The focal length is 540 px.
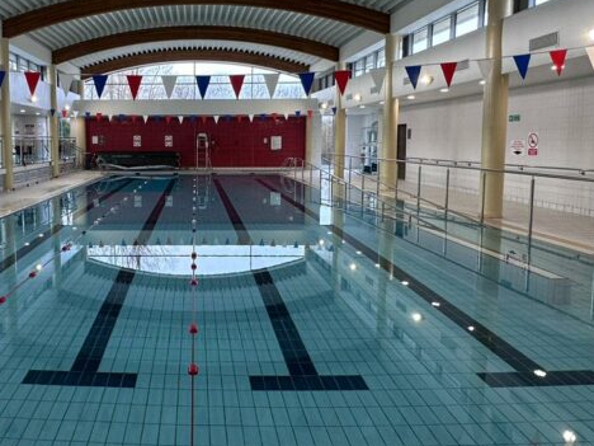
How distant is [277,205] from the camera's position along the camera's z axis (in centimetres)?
1013

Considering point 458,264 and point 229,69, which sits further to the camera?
point 229,69

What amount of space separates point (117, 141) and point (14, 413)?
19047mm

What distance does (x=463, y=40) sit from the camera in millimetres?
9776

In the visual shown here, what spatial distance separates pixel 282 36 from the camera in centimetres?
1568

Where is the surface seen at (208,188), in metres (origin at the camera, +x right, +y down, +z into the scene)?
(-2.28, -0.86, 13.07)

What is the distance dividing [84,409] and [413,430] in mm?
1465

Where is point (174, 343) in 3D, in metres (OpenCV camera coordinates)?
(-0.79, 0.75, 3.33)

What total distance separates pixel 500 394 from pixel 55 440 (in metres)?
2.13

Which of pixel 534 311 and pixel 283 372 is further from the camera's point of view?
pixel 534 311

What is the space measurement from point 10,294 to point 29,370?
1541mm

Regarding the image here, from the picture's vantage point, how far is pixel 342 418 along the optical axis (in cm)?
260

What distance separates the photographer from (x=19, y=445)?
6.73 ft

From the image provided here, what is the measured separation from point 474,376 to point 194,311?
1836 millimetres

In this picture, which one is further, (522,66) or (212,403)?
(522,66)

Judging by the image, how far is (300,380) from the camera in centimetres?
299

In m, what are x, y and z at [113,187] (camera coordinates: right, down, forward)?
(-4.70, -0.90, 12.91)

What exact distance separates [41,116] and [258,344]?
48.5 ft

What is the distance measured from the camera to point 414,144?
49.2ft

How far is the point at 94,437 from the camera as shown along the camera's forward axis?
219 cm

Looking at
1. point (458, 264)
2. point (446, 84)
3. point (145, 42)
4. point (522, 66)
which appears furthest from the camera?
point (145, 42)

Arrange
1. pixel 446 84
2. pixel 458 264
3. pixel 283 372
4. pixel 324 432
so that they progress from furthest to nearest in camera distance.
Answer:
pixel 446 84 > pixel 458 264 > pixel 283 372 > pixel 324 432

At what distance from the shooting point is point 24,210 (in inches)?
330
